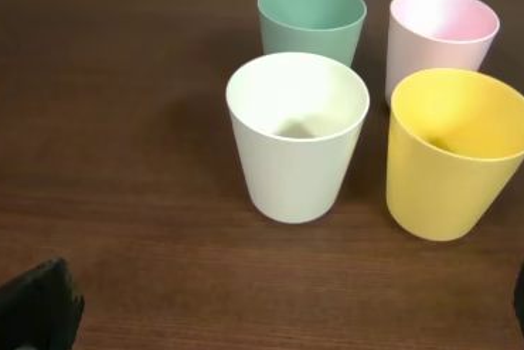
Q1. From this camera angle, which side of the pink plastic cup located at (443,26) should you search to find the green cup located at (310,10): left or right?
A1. left

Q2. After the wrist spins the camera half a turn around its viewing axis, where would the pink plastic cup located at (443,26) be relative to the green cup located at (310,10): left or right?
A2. left

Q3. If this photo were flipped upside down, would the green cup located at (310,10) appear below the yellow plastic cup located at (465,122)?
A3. yes

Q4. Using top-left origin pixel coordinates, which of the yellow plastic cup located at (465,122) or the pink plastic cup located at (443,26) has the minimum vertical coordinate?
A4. the pink plastic cup

